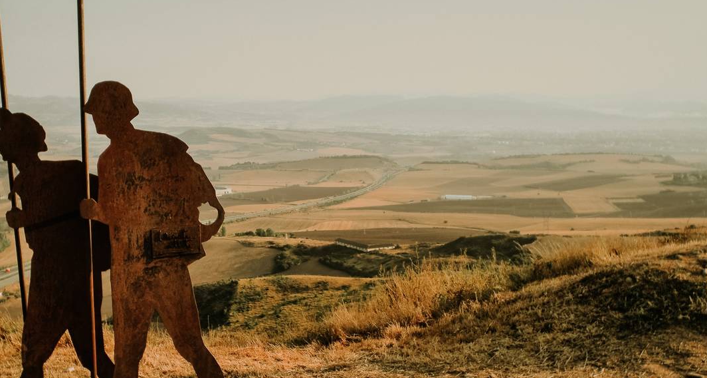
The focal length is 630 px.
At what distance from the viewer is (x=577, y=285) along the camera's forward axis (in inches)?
320

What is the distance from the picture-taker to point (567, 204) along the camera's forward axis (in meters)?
70.8

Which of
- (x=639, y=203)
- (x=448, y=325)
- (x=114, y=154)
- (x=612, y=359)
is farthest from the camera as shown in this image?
(x=639, y=203)

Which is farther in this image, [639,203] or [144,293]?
[639,203]

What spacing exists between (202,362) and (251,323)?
8.32m

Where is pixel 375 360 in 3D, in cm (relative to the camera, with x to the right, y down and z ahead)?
(23, 182, 672)

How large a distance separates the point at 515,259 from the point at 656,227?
3398 centimetres

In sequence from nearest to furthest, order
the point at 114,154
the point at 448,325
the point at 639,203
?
1. the point at 114,154
2. the point at 448,325
3. the point at 639,203

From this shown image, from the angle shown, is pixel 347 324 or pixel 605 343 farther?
pixel 347 324

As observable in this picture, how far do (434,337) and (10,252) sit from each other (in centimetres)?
4609

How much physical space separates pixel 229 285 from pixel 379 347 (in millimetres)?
10291

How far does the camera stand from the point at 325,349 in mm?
7426

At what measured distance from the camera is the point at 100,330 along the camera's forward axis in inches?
198

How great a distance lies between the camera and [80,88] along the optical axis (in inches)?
161

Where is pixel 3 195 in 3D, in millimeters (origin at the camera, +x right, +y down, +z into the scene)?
(-41300, 722, 71252)

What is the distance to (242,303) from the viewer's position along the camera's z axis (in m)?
14.8

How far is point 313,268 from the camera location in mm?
26347

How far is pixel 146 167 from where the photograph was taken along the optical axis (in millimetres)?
4358

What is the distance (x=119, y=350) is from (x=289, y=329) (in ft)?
18.1

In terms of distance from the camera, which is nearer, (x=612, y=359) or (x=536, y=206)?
(x=612, y=359)

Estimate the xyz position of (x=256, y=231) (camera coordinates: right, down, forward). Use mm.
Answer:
(-7216, 3176, 46182)

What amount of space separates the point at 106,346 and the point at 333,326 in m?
2.83

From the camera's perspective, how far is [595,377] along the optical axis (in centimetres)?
568
